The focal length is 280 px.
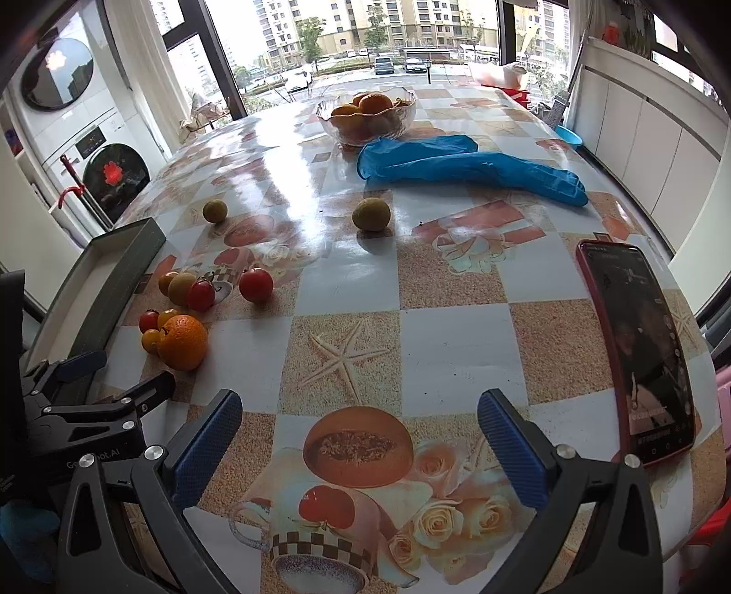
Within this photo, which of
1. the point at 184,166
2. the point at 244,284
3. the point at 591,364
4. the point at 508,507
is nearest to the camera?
the point at 508,507

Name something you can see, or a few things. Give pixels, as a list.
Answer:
- phone [640,347]

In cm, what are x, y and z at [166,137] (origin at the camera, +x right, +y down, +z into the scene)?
(-118.9, -109.1, 118.3)

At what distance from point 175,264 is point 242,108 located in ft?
5.840

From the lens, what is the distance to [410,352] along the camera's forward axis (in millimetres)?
146

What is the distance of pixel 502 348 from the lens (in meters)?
0.136

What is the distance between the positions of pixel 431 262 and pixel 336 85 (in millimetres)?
4090

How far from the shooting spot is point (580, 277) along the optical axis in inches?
5.86

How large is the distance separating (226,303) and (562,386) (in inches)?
8.76

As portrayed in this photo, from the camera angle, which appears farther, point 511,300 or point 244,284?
point 244,284

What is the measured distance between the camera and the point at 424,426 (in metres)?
0.123

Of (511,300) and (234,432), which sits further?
(511,300)

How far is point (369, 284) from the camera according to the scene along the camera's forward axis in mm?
176

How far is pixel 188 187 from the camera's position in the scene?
0.345 metres

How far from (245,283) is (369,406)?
0.109 metres

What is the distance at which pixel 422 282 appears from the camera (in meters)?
0.170

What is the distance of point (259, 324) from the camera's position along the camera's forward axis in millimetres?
174

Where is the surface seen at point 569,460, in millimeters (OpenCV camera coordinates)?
(62, 43, 56)
